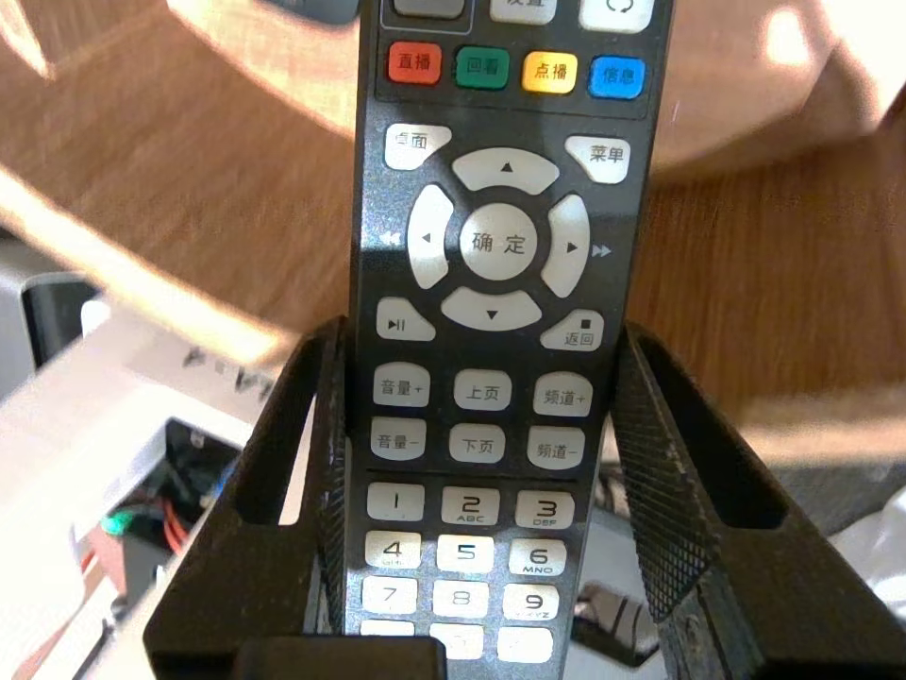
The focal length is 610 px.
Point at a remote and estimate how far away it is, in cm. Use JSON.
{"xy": [511, 83], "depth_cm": 10.0}
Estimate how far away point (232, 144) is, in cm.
22.5
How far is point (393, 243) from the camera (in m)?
0.107
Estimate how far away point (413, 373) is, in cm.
11.4
